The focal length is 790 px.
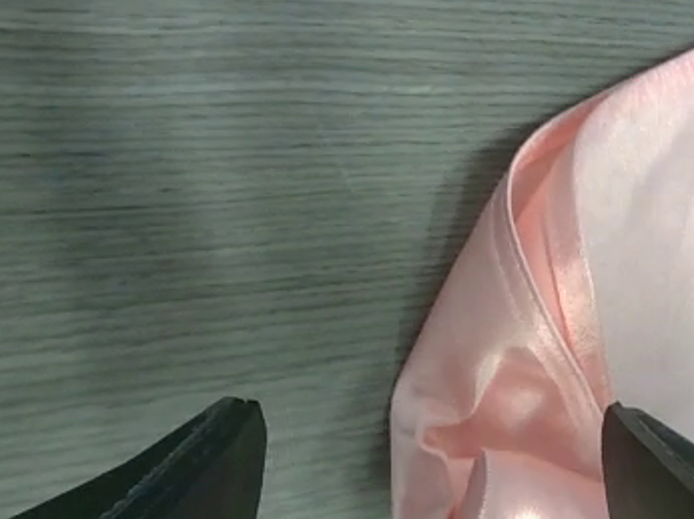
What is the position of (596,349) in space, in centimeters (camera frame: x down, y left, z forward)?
(2.4, -6.7, 20.3)

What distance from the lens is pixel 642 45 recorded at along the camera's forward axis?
19.3 cm

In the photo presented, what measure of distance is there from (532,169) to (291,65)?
61 millimetres

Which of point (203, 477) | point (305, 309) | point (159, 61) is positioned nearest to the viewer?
point (203, 477)

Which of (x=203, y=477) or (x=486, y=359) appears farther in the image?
(x=486, y=359)

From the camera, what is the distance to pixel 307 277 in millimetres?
177

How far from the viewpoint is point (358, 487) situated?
0.194 metres

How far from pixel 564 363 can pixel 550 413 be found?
0.015m

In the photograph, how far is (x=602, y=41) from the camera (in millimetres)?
189

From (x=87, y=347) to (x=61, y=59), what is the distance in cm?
5.5

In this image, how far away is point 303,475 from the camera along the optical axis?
0.616 feet

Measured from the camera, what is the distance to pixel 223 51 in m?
0.161

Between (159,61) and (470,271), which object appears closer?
(159,61)

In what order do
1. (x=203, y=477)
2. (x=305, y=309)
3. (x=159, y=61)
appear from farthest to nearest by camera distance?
1. (x=305, y=309)
2. (x=159, y=61)
3. (x=203, y=477)

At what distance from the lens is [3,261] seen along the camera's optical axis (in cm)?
15.6

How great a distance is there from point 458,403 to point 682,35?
0.110 meters

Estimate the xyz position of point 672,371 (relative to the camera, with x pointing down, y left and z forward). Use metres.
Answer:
(0.033, -0.097, 0.223)

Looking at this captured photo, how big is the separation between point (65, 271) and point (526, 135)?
0.347ft

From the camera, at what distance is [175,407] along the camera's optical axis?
173 millimetres

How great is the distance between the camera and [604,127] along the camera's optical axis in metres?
0.192

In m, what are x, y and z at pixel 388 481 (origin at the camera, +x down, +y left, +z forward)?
(0.056, -0.010, 0.196)

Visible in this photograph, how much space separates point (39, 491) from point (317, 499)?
2.42 inches

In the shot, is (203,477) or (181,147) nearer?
(203,477)
